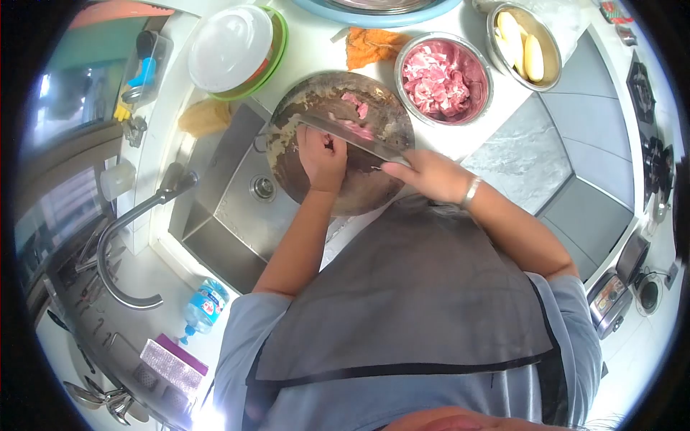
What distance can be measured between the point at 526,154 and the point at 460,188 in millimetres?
1364

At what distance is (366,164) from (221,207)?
2.232 feet

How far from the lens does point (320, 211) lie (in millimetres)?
370

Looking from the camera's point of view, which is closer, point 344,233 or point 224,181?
point 344,233

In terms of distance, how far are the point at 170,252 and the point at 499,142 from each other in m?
1.815

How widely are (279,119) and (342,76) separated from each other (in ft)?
0.478

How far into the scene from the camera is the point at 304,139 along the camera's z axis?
350mm

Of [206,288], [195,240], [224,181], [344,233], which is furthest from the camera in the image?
[195,240]

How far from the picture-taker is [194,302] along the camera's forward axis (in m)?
0.587

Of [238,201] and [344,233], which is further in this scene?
[238,201]

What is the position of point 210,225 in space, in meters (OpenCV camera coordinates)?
(-0.614, 0.053, 0.803)

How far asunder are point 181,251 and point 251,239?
31.1cm

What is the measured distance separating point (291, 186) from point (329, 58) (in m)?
0.280

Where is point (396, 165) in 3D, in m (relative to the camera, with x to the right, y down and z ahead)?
(0.063, -0.070, 0.319)

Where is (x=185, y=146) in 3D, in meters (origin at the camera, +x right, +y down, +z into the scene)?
(-0.471, -0.185, 0.466)

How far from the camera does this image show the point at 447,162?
0.925ft

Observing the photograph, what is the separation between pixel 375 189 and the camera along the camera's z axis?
42.4 centimetres

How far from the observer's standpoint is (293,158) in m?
0.419

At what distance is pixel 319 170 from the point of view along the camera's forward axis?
36.5 cm

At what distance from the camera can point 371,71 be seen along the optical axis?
1.204 ft

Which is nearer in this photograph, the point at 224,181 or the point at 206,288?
the point at 206,288

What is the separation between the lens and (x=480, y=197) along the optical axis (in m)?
0.261

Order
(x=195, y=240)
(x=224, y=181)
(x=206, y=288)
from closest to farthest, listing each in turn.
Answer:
(x=206, y=288) < (x=224, y=181) < (x=195, y=240)
